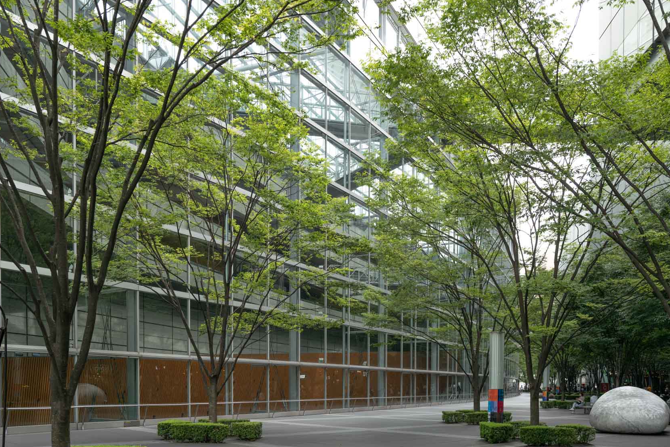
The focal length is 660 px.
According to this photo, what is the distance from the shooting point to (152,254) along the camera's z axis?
1855 cm

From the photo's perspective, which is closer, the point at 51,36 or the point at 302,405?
the point at 51,36

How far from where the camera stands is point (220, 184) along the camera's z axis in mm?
21096

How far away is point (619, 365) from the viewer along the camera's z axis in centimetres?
3994

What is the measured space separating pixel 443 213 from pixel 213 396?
9891mm

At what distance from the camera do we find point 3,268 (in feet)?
62.1

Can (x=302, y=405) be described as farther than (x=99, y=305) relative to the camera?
Yes

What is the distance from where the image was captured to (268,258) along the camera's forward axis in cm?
2115

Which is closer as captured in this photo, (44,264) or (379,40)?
(44,264)

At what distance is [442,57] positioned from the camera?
49.7 ft

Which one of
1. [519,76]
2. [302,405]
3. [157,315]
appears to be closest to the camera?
[519,76]

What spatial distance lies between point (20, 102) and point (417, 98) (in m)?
8.41

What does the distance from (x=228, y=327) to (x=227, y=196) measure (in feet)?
18.8

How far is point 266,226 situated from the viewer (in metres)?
21.0

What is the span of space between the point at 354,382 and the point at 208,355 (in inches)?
627

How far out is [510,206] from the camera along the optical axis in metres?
20.2

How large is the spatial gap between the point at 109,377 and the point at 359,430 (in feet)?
28.9

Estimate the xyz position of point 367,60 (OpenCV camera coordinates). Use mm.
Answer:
(1782, -9010, 36462)

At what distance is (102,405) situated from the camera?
2182 cm

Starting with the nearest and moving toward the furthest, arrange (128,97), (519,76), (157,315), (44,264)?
1. (128,97)
2. (519,76)
3. (44,264)
4. (157,315)

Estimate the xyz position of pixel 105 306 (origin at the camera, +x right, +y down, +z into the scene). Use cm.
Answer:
(-783, 283, 2239)

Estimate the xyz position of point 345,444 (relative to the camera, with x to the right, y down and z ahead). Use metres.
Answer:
(0.28, 6.20, 18.68)

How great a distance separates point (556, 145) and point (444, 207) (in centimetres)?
493
